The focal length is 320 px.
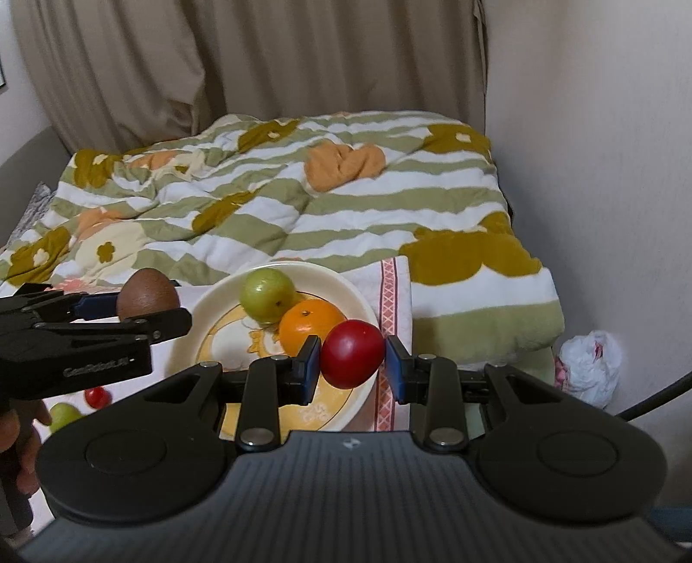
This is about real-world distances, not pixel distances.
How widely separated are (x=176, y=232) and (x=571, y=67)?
1019 millimetres

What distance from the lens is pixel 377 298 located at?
0.334 meters

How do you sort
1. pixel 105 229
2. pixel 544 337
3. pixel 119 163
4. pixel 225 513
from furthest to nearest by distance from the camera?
pixel 119 163 > pixel 105 229 > pixel 544 337 > pixel 225 513

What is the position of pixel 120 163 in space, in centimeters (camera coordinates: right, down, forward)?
(-86.1, -39.4, 93.7)

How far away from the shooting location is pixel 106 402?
0.257 m

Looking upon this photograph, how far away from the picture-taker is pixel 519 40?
0.642 meters

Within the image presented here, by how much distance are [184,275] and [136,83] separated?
1.085m

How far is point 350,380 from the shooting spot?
131 millimetres

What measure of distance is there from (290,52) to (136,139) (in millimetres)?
825

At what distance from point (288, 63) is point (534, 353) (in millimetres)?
1295

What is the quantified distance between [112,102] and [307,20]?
951mm

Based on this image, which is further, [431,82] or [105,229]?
[431,82]

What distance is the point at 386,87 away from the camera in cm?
117.7

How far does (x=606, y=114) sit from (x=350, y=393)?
24.96 inches

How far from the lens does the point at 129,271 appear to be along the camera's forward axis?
0.687 m

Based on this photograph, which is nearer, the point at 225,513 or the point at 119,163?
the point at 225,513

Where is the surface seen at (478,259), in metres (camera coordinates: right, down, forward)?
(0.186, -0.015, 0.448)

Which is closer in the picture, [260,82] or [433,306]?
[433,306]

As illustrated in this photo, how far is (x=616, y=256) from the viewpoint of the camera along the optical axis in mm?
459

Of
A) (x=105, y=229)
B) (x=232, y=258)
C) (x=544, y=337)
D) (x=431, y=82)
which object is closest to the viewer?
(x=544, y=337)

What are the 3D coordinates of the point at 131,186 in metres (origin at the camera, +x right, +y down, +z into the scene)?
(-0.764, -0.287, 0.912)

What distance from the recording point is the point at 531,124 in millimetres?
731

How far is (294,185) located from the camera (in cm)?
75.8
